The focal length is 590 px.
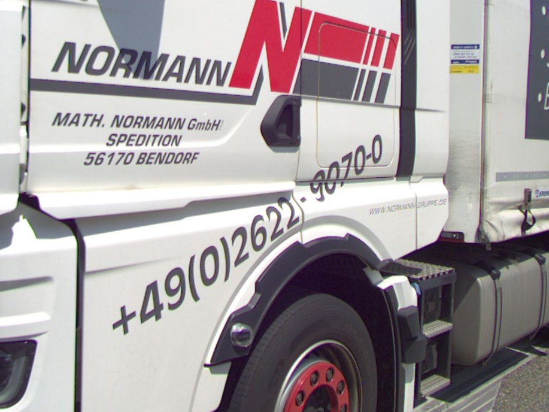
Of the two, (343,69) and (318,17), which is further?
(343,69)

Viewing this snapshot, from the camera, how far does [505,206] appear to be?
3.70 metres

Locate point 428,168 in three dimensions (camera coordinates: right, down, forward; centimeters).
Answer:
(76, -18, 313)

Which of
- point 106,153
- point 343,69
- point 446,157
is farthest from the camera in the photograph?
point 446,157

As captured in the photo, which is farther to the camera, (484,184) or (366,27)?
(484,184)

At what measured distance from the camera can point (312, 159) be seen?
7.14ft

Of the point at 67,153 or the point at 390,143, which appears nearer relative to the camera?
the point at 67,153

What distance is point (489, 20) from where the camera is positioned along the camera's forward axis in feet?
11.7

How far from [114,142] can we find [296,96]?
2.21ft

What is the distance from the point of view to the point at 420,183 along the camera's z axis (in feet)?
10.2

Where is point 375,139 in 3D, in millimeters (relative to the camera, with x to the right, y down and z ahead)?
(451, -292, 2797)

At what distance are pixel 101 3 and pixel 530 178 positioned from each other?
3.37 meters

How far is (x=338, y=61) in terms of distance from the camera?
231cm

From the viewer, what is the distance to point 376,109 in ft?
9.22

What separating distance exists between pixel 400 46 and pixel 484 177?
3.68 feet

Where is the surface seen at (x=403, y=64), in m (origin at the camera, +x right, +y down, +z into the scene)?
(0.60, -0.65, 2.90)

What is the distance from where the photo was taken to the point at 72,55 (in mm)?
1765

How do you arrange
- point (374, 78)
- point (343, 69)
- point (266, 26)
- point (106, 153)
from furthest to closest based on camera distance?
point (374, 78)
point (343, 69)
point (266, 26)
point (106, 153)

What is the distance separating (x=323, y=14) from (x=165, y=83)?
88cm

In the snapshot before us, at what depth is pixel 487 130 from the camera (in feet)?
11.9

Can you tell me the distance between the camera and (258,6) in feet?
5.92

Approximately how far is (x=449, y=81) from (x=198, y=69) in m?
1.93

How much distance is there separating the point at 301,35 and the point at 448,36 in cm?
147
